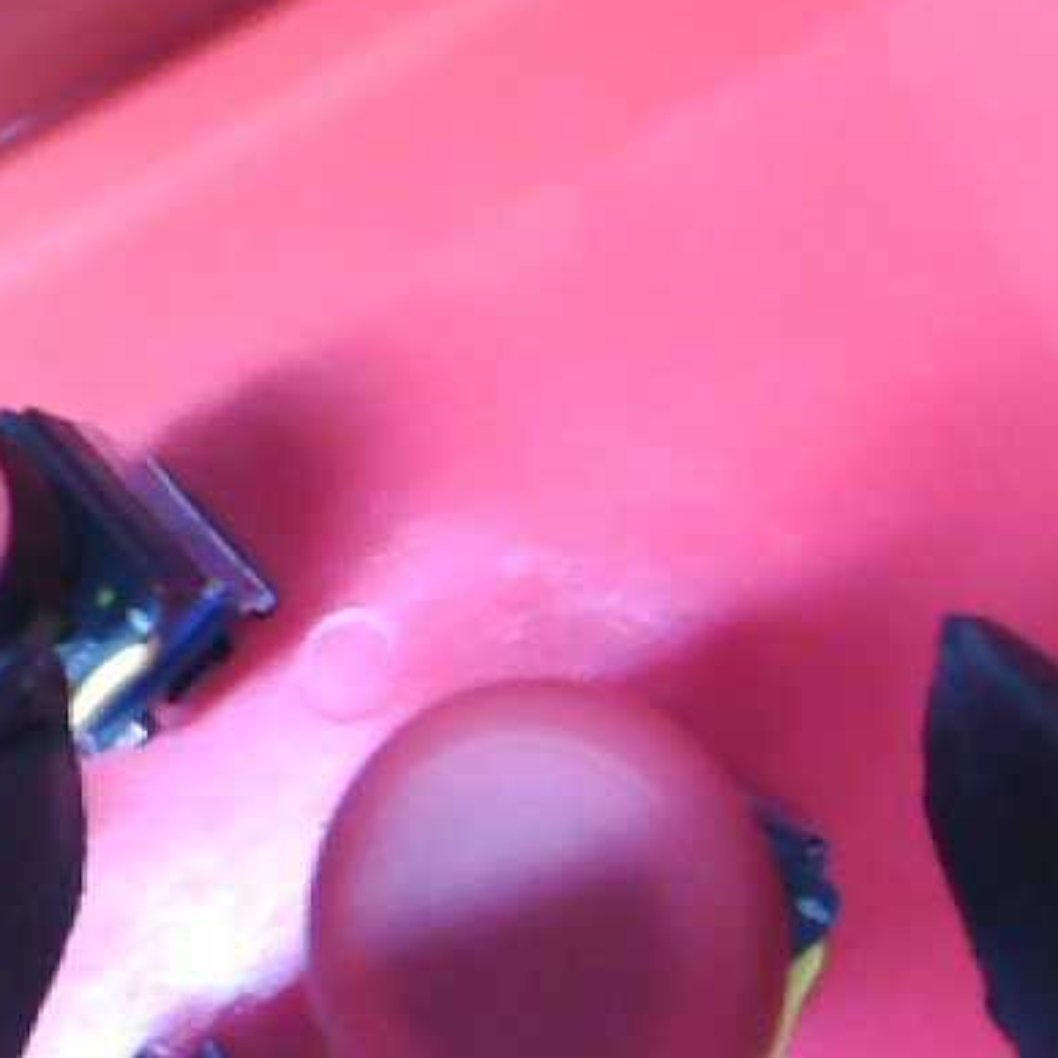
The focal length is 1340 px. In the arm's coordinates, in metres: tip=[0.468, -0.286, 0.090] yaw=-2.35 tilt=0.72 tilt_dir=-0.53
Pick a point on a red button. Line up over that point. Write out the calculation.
Red button: pixel (541, 868)
Going straight down, the gripper lands at: (522, 741)
Gap right in the picture ~ 0.004 m
Gap up in the picture ~ -0.010 m
Picture right, in the arm's axes = (cos(yaw), sin(yaw)) = (cos(-2.35), sin(-2.35)) = (-0.703, -0.711)
Picture up, in the arm's axes = (-sin(yaw), cos(yaw)) = (0.711, -0.703)
Move = gap right * picture right + gap up * picture up = 0.004 * (-0.703, -0.711) + (-0.010) * (0.711, -0.703) = (-0.010, 0.004) m
New position = tip + move = (0.468, -0.286) + (-0.010, 0.004) = (0.458, -0.282) m
Length of the move = sqrt((-0.010)**2 + 0.004**2) = 0.011 m
Lined up to begin with (within 0.02 m)? 0.011 < 0.02, so yes
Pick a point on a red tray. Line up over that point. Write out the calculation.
Red tray: pixel (770, 214)
Going straight down, the gripper lands at: (522, 741)
Gap right in the picture ~ 0.025 m
Gap up in the picture ~ 0.077 m
Picture right, in the arm's axes = (cos(yaw), sin(yaw)) = (cos(-2.35), sin(-2.35)) = (-0.703, -0.711)
Picture up, in the arm's axes = (-sin(yaw), cos(yaw)) = (0.711, -0.703)
Move = gap right * picture right + gap up * picture up = 0.025 * (-0.703, -0.711) + 0.077 * (0.711, -0.703) = (0.037, -0.072) m
New position = tip + move = (0.468, -0.286) + (0.037, -0.072) = (0.505, -0.358) m
Length of the move = sqrt(0.037**2 + (-0.072)**2) = 0.081 m
Lined up to begin with (within 0.02 m)? 0.081 >= 0.02, so no
